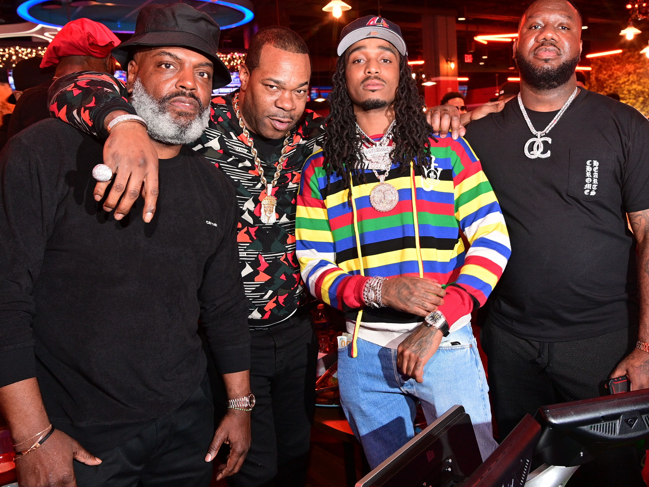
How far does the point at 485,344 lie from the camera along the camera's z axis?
221 centimetres

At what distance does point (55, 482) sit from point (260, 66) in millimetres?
1585

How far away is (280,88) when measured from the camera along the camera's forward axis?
2.11 metres

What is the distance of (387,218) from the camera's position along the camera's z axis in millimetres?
1897

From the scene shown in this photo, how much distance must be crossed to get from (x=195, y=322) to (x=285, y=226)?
23.5 inches

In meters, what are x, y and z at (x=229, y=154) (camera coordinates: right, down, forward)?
(-0.38, -0.35, 2.13)

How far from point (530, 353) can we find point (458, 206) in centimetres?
63

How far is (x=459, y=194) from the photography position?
190 centimetres

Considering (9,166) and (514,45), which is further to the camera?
(514,45)

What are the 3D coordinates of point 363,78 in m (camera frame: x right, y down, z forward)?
(0.14, -0.60, 1.95)

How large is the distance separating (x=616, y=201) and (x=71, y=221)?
1829 millimetres

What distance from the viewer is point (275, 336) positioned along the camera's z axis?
217cm

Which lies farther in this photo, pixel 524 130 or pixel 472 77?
pixel 472 77

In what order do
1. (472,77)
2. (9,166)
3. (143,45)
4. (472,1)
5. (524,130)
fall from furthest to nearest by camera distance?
(472,77)
(472,1)
(524,130)
(143,45)
(9,166)

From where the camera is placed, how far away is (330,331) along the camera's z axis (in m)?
3.41

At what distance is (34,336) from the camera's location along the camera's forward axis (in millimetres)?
1480

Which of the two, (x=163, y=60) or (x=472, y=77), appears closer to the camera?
(x=163, y=60)

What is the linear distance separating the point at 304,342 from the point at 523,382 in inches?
34.6

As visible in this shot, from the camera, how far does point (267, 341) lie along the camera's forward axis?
215cm

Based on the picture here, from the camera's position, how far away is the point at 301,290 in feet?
7.27

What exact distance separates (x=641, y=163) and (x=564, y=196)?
281mm

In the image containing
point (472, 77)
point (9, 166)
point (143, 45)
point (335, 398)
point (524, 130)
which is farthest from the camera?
point (472, 77)

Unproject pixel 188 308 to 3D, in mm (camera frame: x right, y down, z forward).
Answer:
(-421, 200, 1666)
